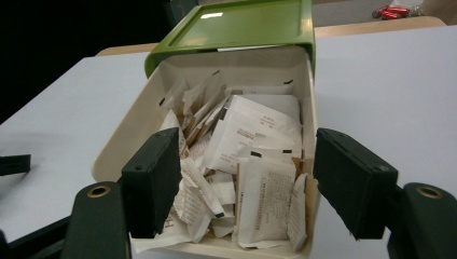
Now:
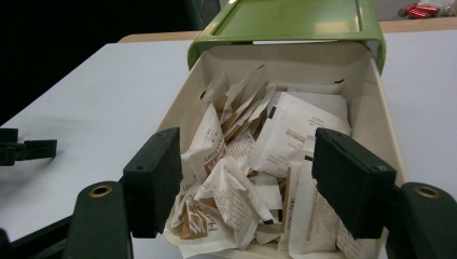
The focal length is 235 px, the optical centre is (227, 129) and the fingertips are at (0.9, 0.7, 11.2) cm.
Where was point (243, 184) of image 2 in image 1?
[196, 182]
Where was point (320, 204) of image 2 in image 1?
[269, 195]
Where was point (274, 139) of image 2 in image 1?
[226, 139]
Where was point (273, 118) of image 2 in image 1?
[224, 119]
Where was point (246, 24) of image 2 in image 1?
[201, 34]
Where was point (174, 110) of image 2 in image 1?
[131, 117]
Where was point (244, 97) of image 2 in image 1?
[204, 102]
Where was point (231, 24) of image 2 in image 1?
[188, 34]
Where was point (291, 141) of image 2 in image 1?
[242, 140]
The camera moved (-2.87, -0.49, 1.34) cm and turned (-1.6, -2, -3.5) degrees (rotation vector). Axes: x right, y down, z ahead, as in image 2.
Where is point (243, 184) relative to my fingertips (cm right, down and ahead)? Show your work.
Match in image 1: (196, 182)
Lens distortion: small
With the camera's turn undone = (196, 182) rotated by (1.6, 2, 3.5) degrees = (202, 173)
Disparity in x = 202 - 243 = -41 px
Pixels from centre = 202 - 227 = -25 px
Depth = (focal length * move right - pixels from centre * move ahead) / disparity = (235 * (-2.87) - (-25) * 1.34) / (-41) = (-674.45 - (-33.5)) / (-41) = -640.95 / (-41) = 15.6 cm
Right of the camera = (x - centre x) * depth / focal length = (243 - 227) * 15.6 / 235 = 1.1 cm
Down from the camera = (y - centre y) * depth / focal length = (184 - 129) * 15.6 / 235 = 3.7 cm
Offset = (right, down, depth) - fingertips = (1.1, 3.7, 15.6) - (0.9, 0.7, 11.2) = (0.2, 3.0, 4.4) cm
Between the fingers? no
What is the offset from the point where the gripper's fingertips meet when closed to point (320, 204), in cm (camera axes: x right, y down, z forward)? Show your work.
Match in image 1: (269, 195)
Lens distortion: small
With the camera's turn undone = (269, 195) rotated by (1.6, 2, 3.5) degrees = (273, 191)
Disparity in x = 273 - 320 = -47 px
Pixels from centre = 273 - 227 = 46 px
Depth = (focal length * move right - pixels from centre * move ahead) / disparity = (235 * (-2.87) - 46 * 1.34) / (-47) = (-674.45 - 61.64) / (-47) = -736.09 / (-47) = 15.7 cm
Right of the camera = (x - centre x) * depth / focal length = (320 - 227) * 15.7 / 235 = 6.2 cm
Down from the camera = (y - centre y) * depth / focal length = (204 - 129) * 15.7 / 235 = 5.0 cm
Offset = (right, down, depth) - fingertips = (6.2, 5.0, 15.7) - (0.9, 0.7, 11.2) = (5.3, 4.3, 4.5) cm
Between the fingers? no
